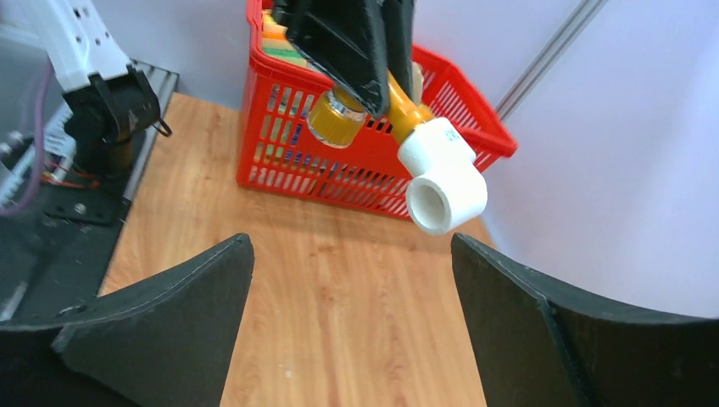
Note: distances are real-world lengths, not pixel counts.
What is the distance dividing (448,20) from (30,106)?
2.404 feet

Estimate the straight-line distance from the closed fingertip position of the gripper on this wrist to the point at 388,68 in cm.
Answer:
14.8

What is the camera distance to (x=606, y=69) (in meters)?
0.70

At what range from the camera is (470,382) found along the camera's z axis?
1.742ft

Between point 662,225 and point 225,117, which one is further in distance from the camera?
point 225,117

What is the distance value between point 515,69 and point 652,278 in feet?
1.72

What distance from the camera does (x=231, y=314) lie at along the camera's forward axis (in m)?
0.12

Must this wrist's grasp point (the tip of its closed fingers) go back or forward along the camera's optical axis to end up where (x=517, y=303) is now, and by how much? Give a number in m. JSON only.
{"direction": "back", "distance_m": 0.057}

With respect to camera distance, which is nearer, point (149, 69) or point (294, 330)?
point (294, 330)

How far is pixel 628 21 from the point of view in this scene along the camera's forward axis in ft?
2.23

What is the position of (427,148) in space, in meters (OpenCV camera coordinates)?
(0.041, -0.030, 0.207)

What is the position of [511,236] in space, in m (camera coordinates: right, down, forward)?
(0.352, 0.080, 0.819)

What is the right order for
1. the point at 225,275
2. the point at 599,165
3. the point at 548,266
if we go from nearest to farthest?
the point at 225,275
the point at 599,165
the point at 548,266

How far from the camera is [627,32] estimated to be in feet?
2.23

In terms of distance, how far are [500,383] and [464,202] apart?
4.17 inches

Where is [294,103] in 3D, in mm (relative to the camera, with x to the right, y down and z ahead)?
(-82, -131, 485)

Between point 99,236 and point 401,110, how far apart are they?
16.06 inches

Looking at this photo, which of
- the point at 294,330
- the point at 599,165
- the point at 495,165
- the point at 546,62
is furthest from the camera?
the point at 495,165

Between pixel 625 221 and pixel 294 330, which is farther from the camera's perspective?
pixel 625 221

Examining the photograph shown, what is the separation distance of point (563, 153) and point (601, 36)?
0.24 m

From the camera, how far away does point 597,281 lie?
0.64 metres

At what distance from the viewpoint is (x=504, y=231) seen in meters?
0.84

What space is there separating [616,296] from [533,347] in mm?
666

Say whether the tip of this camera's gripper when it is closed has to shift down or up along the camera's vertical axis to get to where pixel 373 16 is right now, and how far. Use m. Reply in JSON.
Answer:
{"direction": "up", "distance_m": 0.126}

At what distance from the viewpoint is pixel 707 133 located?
0.54 m

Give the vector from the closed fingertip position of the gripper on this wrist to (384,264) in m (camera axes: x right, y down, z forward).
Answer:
(0.055, 0.090, 0.472)

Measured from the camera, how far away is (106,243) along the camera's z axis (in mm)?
432
